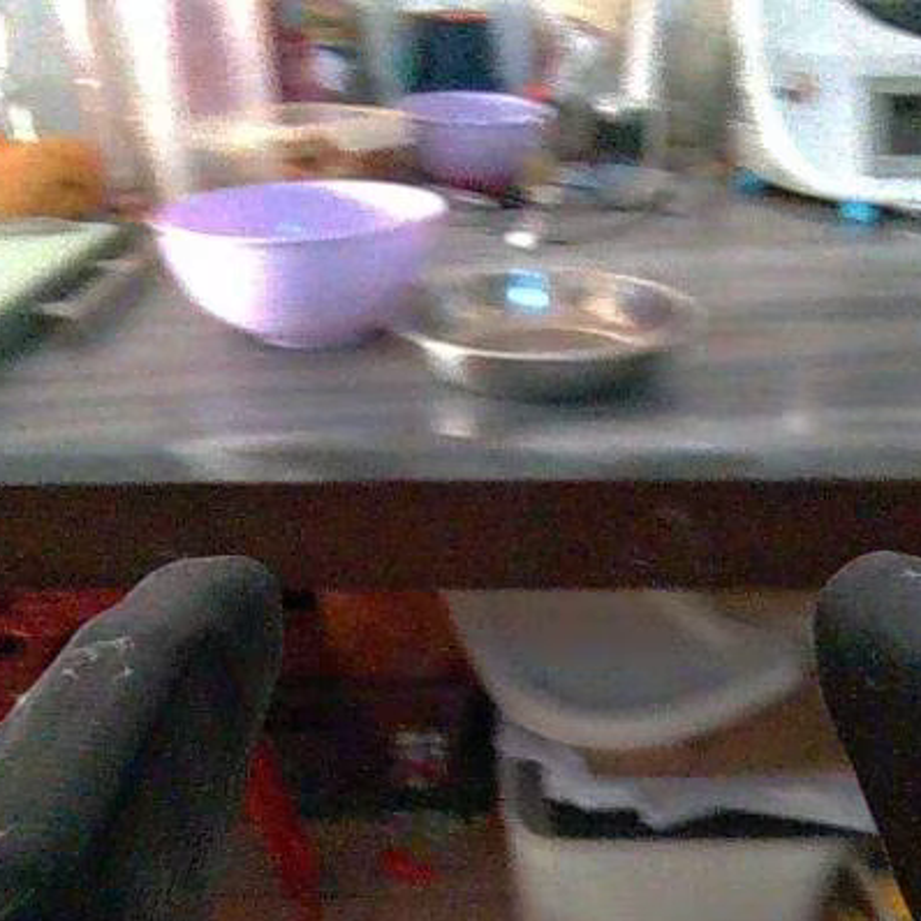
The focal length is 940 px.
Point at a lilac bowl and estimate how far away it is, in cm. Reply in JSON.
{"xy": [304, 264], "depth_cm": 41.6}
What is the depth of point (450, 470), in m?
0.373
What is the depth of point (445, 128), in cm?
75.7
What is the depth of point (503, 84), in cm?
87.8
